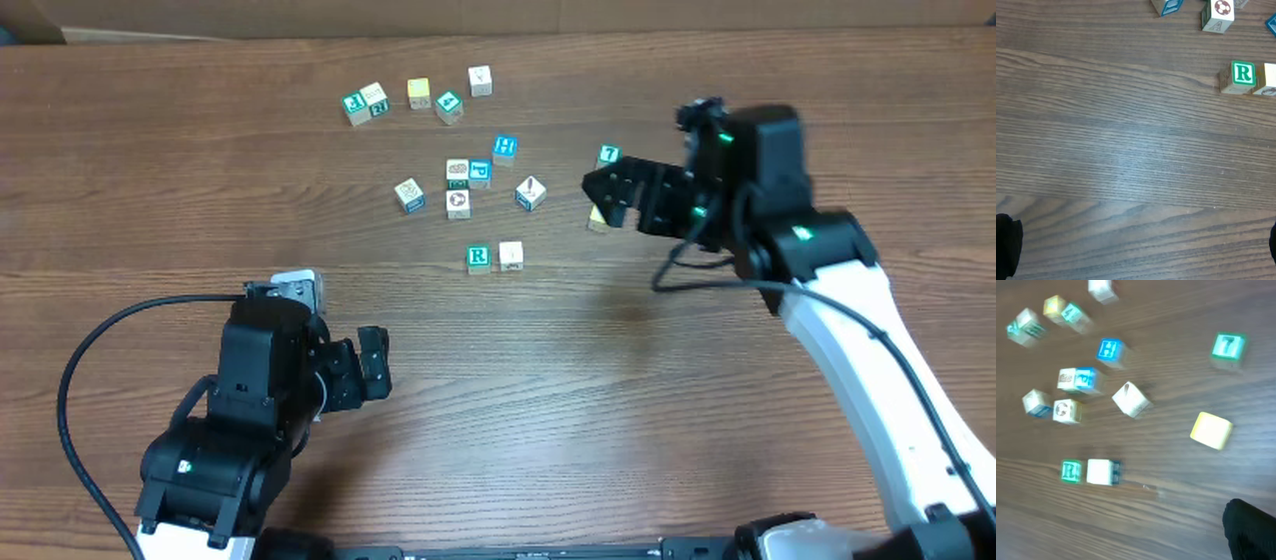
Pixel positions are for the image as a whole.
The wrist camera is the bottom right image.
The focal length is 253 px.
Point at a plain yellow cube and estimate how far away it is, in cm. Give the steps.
Location: (1211, 429)
Endpoints: (1205, 444), (1217, 416)
Size in the image = √((1217 − 1205)² + (444 − 416)²) = 30 px
Physical size ≈ 3.0 cm
Distance = focal length × physical size ÷ size in the image = 253 × 3.0 ÷ 30 = 25.3 cm
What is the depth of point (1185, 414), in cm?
29.9
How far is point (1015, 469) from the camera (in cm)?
42.5
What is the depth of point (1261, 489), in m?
0.246
